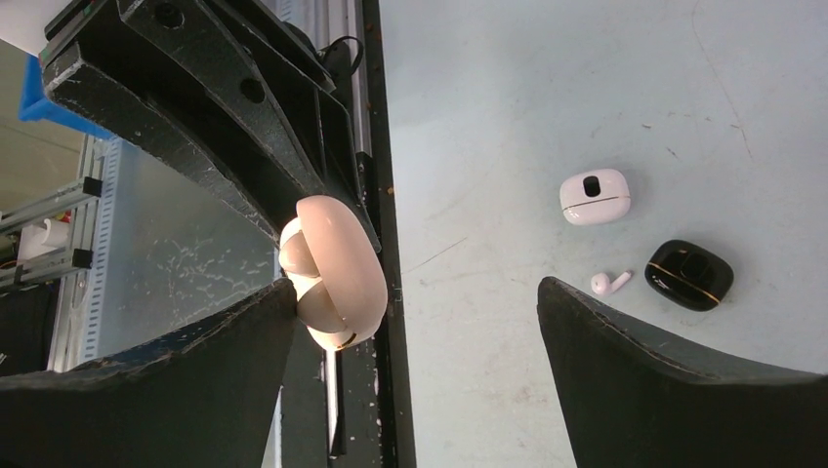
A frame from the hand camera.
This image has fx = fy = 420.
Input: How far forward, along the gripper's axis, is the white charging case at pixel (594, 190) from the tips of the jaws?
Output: 16.6 centimetres.
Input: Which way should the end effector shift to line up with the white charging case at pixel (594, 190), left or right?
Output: Right, that's it.
